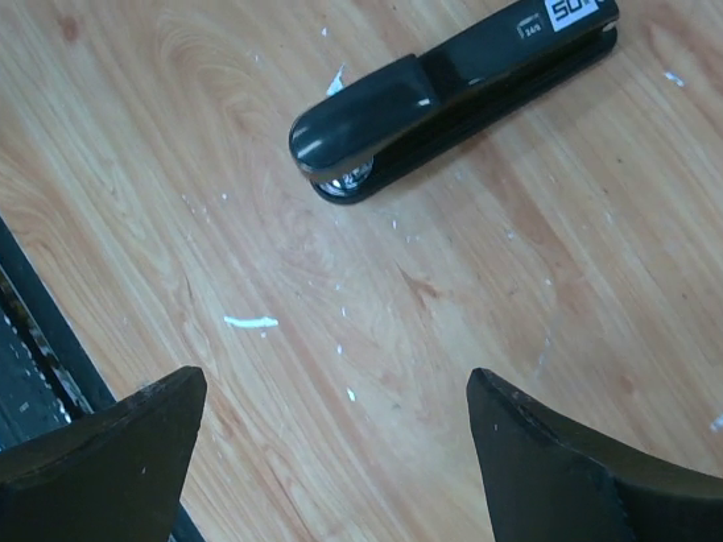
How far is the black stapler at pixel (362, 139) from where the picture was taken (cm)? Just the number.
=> 20.8
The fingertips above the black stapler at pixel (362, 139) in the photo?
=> no
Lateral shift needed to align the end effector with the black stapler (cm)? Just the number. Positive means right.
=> 0.9
